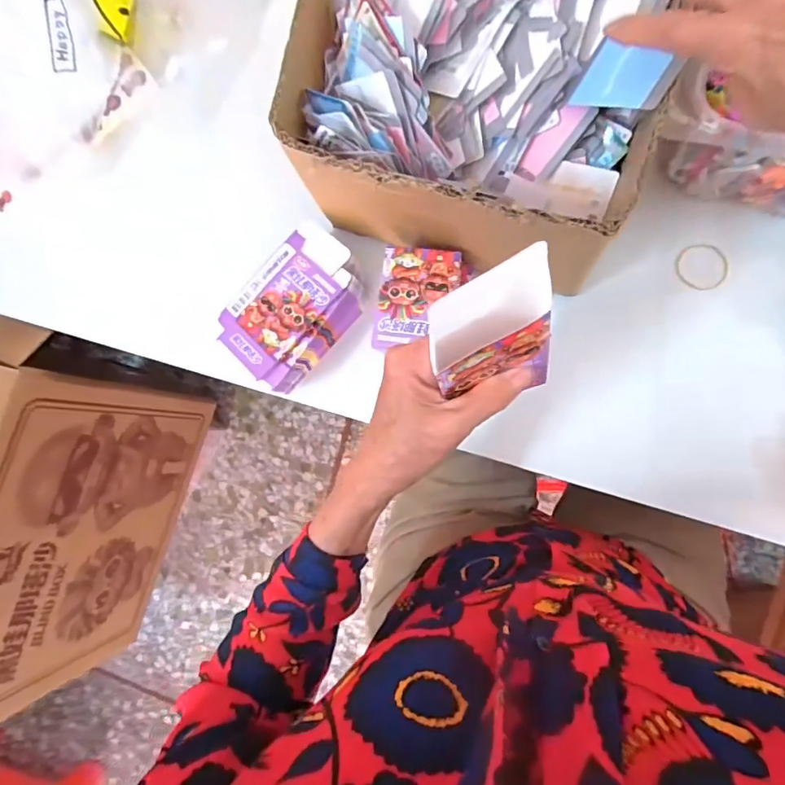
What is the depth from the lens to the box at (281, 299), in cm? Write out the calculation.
Edges: (349, 250), (244, 366)
Real size parallel to the image plane ≈ 15.2 cm
Size in pixels = sqrt((349 - 244)^2 + (366 - 250)^2) = 156 px
Focal length ≈ 490 px
Distance = focal length * real size / size in pixels = 490 * 15.2 / 156 = 47.7 cm
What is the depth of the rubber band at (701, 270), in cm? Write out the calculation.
Edges: (673, 267), (729, 267)
Real size parallel to the image plane ≈ 5.1 cm
Size in pixels = 729 - 673 = 56 px
Distance = focal length * real size / size in pixels = 490 * 5.1 / 56 = 44.6 cm
